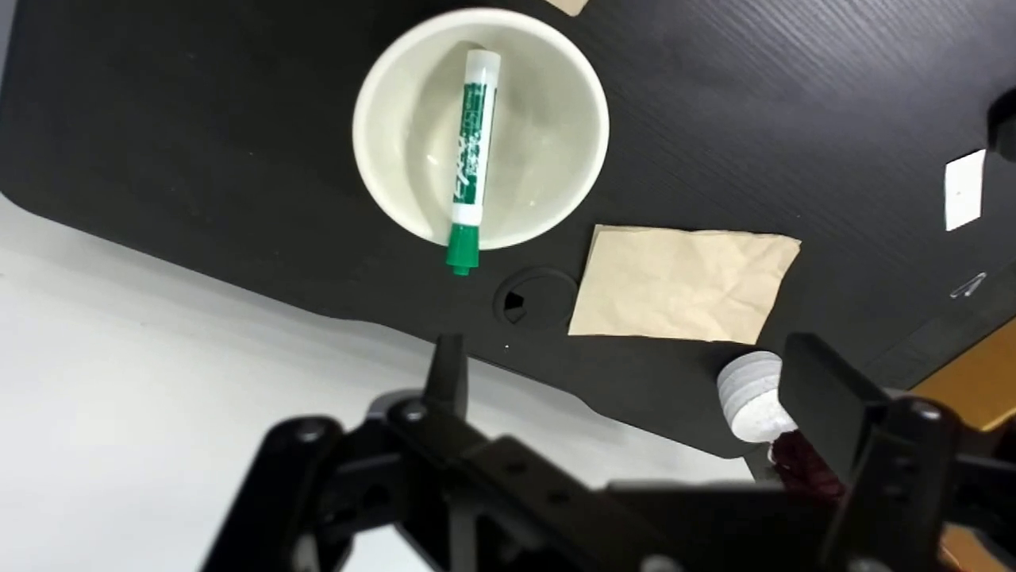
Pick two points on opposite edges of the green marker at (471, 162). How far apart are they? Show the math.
Actual size: about 12.3 cm
Edges: (459, 275), (484, 50)
Size in pixels = sqrt((484 - 459)^2 + (275 - 50)^2) = 226 px
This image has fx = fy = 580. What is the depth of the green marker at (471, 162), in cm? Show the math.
Depth = focal length * actual size / size in pixels = 580 * 12.3 / 226 = 31.6 cm
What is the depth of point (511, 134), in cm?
35.5
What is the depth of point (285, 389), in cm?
52.7
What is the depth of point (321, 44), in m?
0.31
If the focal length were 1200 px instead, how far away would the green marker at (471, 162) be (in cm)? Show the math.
Depth = focal length * actual size / size in pixels = 1200 * 12.3 / 226 = 65.3 cm
